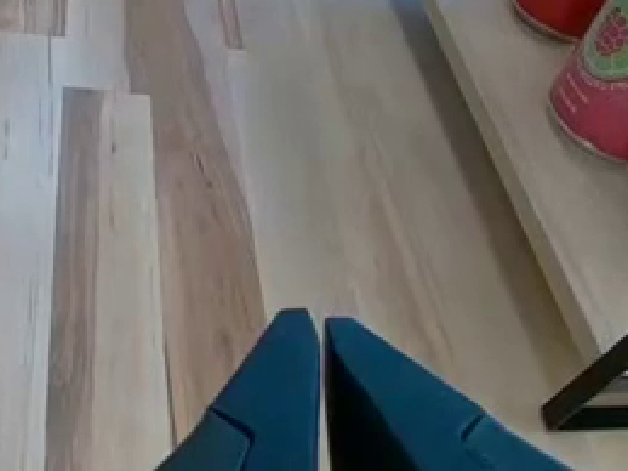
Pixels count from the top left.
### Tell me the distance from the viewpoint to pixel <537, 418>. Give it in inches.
13.5 in.

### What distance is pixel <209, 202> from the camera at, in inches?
14.4 in.

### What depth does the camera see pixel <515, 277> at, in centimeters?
39.6 cm.

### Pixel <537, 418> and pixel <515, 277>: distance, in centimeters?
7.7 cm.

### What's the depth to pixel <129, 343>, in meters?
0.306 m.

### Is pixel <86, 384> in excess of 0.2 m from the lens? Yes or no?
Yes.

